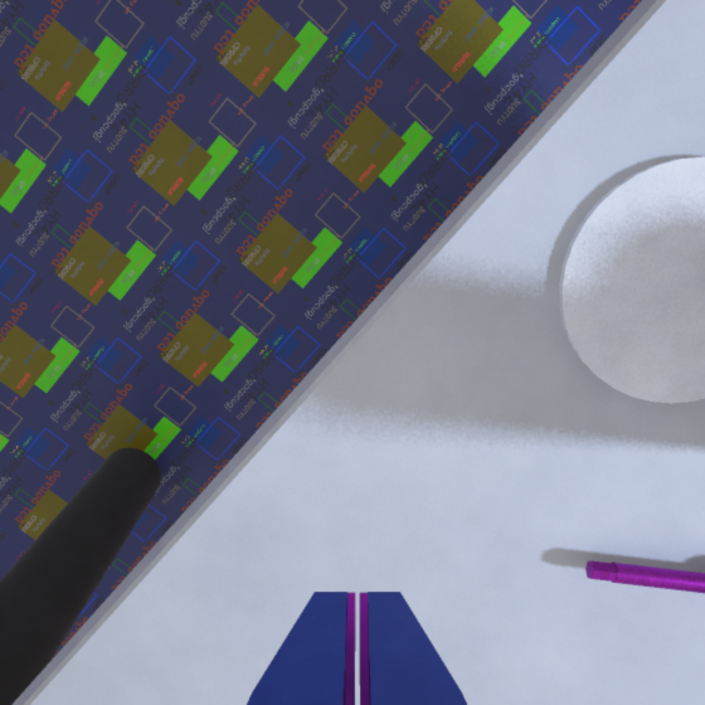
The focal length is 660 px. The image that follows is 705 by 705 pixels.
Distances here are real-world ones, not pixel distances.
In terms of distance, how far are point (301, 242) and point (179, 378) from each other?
27.0cm

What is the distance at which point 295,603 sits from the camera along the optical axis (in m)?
0.28

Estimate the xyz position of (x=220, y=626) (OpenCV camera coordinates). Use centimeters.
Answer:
(-5.6, 11.7, 28.3)

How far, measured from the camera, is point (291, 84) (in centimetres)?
86.3

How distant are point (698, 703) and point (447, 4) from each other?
810 mm

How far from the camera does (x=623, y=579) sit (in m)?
0.26

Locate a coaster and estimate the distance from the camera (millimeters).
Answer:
(642,285), 240 millimeters

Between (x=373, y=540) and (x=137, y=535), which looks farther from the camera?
(x=137, y=535)

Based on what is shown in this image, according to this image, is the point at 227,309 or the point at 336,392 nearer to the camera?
the point at 336,392

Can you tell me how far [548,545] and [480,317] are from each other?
102 mm

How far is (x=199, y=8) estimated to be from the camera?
840 millimetres

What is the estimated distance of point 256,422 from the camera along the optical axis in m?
0.98

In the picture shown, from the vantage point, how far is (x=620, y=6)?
2.751ft

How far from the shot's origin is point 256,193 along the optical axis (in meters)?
0.90

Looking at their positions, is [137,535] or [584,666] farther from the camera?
[137,535]

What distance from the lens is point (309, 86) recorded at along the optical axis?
86.4cm

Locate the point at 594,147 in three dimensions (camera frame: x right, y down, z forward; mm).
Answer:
(85, -72, 232)

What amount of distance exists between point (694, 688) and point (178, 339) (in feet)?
2.60
